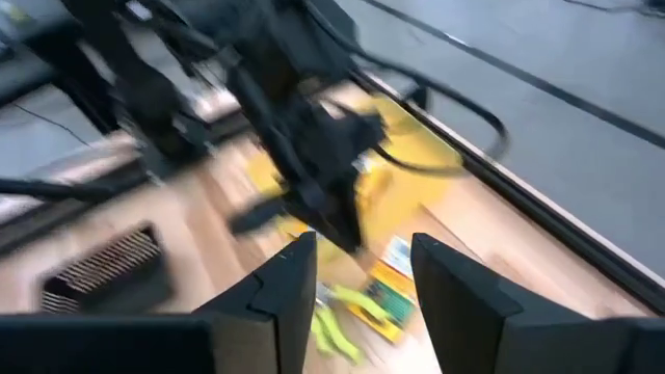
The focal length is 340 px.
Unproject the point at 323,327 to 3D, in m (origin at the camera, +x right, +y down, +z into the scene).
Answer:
(-0.010, 0.162, 0.393)

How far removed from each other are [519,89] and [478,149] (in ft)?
5.873

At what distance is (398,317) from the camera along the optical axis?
391 millimetres

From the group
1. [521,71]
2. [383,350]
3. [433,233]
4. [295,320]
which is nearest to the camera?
[295,320]

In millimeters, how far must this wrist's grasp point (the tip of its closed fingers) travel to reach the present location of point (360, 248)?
226

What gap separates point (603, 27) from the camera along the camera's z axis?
224.6cm

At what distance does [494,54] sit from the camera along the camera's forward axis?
2227 mm

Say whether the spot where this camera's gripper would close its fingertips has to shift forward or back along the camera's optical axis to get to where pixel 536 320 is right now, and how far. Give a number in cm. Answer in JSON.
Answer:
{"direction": "back", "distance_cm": 5.4}

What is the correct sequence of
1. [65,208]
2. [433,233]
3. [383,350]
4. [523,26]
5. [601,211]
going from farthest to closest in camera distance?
[523,26], [601,211], [65,208], [433,233], [383,350]

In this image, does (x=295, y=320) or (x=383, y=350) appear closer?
(x=295, y=320)

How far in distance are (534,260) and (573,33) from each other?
2543 millimetres

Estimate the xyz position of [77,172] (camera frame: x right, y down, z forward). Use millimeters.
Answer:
(-480, -29, 630)

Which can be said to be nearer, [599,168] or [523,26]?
[599,168]

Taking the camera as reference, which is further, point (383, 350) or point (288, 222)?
point (288, 222)

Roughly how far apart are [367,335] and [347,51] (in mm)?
310

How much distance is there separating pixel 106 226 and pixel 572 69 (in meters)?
2.496

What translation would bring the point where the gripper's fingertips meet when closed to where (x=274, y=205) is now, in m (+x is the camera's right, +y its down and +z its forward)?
(-0.056, -0.005, 0.156)

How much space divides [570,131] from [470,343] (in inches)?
83.11

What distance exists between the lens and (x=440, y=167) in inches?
20.90

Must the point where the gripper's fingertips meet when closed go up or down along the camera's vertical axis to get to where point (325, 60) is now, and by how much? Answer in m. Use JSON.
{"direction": "up", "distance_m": 0.107}

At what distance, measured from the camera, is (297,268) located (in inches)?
3.10

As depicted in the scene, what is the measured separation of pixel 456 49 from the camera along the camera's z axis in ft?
7.617

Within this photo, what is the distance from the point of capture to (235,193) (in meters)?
0.553

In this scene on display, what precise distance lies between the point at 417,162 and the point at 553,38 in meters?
2.366

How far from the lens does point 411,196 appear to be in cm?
50.5

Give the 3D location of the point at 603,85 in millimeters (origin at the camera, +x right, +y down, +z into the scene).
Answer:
(1558, -592, 1925)

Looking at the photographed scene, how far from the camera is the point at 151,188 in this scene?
585 millimetres
